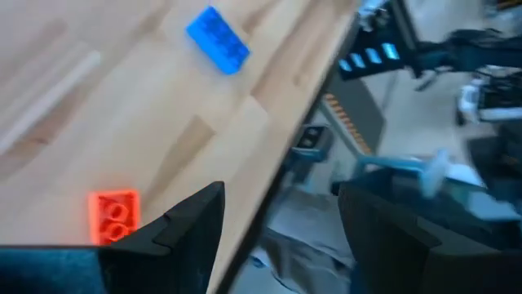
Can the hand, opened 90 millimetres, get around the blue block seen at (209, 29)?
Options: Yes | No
Yes
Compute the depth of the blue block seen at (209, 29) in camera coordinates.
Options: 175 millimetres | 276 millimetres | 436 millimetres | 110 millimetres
276 millimetres
